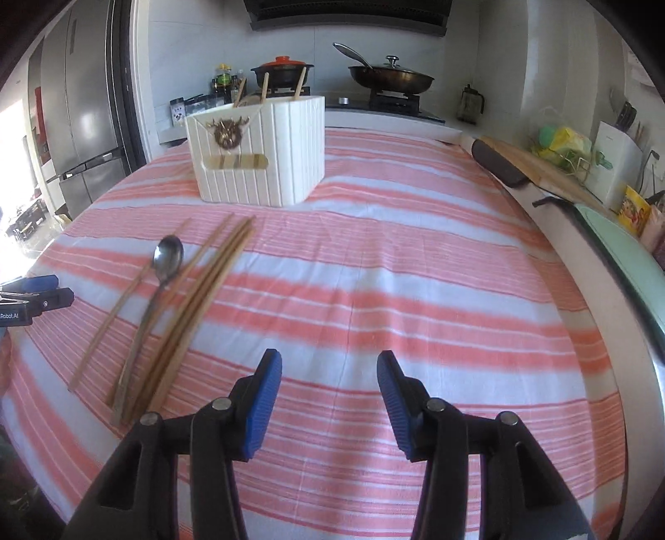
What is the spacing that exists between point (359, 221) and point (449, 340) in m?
0.16

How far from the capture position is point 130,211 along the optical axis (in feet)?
1.02

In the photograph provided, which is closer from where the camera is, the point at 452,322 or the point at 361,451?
the point at 361,451

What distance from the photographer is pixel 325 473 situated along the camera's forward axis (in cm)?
10.6

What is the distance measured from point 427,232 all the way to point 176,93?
109.1 centimetres

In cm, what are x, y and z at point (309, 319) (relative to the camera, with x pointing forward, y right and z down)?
(18.0, -1.3, 2.3)

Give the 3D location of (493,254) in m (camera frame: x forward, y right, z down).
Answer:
(0.234, 0.180, -0.036)

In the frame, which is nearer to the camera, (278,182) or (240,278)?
(240,278)

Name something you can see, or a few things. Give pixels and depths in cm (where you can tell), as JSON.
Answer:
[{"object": "spoon", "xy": [166, 253], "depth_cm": 20.3}, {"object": "holder", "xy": [258, 165], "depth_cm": 25.7}, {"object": "wooden cutting board", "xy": [540, 165]}, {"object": "wok", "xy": [390, 77], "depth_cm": 61.5}]

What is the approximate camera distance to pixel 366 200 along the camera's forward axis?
300 millimetres

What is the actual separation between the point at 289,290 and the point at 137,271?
0.17 m

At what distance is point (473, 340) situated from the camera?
0.16 metres

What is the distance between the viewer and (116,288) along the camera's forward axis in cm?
19.5

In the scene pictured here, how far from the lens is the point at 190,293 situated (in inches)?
7.54

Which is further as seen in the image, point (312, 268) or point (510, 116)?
point (510, 116)

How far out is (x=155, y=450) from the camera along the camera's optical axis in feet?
0.16

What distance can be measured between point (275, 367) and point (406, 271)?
5.84 inches

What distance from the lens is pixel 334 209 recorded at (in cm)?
28.5
